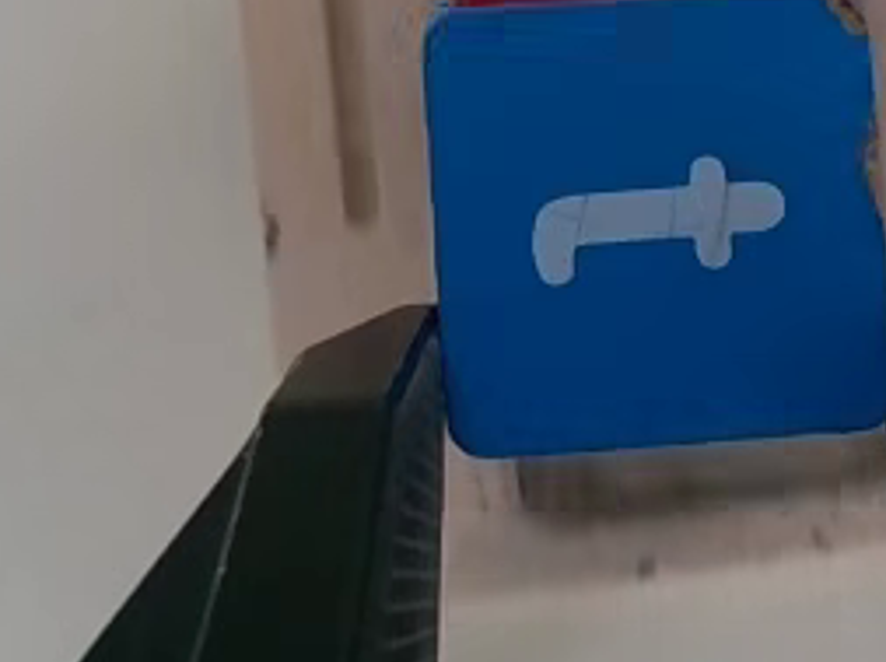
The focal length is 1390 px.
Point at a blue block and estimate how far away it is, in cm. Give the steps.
Position in the image: (653, 187)
Endpoints: (439, 237), (875, 203)
Size in the image = √((875 - 439)² + (237 - 203)²) = 437 px
Actual size ≈ 3.0 cm
Depth = focal length × actual size / size in the image = 1390 × 3.0 / 437 = 9.5 cm
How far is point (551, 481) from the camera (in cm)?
11.3
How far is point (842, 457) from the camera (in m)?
0.113
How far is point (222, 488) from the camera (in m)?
0.075
